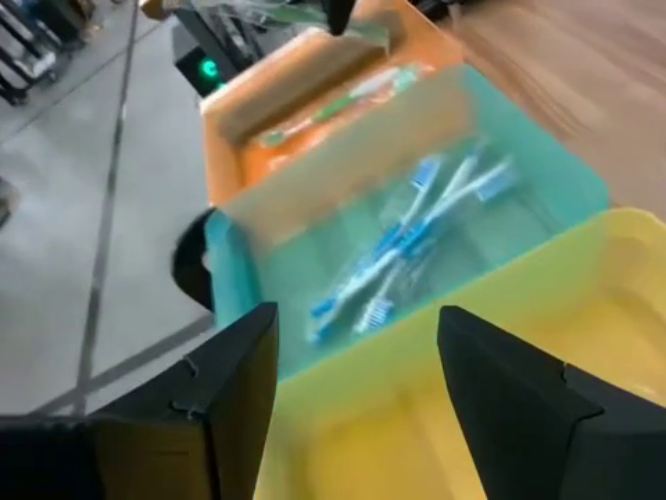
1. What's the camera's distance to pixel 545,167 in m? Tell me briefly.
Somewhere near 0.29 meters.
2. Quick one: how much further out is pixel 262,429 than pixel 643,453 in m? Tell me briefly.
Just about 0.04 meters.
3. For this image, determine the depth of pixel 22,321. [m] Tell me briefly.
Maybe 2.27 meters.
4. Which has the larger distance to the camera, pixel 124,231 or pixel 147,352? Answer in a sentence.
I'd go with pixel 124,231.
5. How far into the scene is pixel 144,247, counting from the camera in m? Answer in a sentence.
Its depth is about 2.14 meters.
